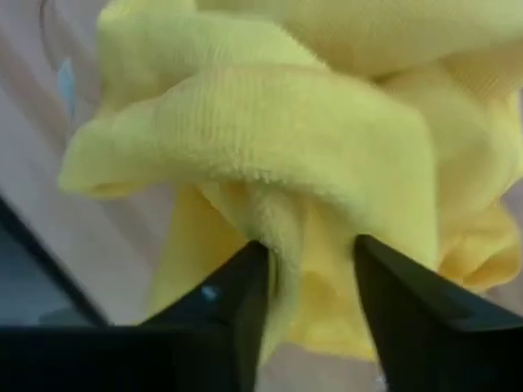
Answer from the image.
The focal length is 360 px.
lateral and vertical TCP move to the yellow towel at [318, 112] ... Left by 0 centimetres; up by 4 centimetres
